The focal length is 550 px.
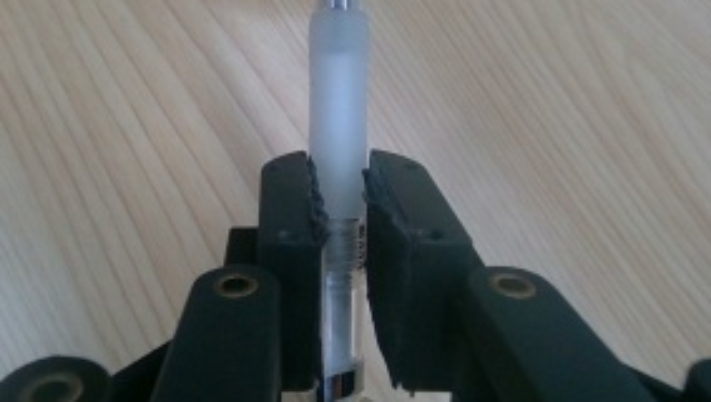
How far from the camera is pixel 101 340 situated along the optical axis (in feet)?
0.457

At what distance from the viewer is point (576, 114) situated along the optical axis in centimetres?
17.1

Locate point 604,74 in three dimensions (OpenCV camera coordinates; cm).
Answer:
(7.6, -4.0, 17.6)

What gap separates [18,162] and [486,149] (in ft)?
0.455

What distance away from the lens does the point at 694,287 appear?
15.9cm

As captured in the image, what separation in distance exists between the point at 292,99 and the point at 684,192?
11.6 centimetres

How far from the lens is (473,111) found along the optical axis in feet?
0.554

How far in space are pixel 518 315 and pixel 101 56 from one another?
15.2cm

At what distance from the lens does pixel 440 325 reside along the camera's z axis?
71mm

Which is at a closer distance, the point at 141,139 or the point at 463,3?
the point at 141,139

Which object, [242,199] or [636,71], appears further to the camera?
[636,71]

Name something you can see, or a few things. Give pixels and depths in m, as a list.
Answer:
- frosted grip (337,76): 0.103 m

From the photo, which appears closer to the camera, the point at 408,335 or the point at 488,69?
the point at 408,335

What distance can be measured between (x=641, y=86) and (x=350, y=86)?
115mm

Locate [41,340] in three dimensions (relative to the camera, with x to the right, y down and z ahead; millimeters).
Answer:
(-83, 37, 138)

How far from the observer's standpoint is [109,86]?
16.1 cm

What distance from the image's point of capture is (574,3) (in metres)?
0.184

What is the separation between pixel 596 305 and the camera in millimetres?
155
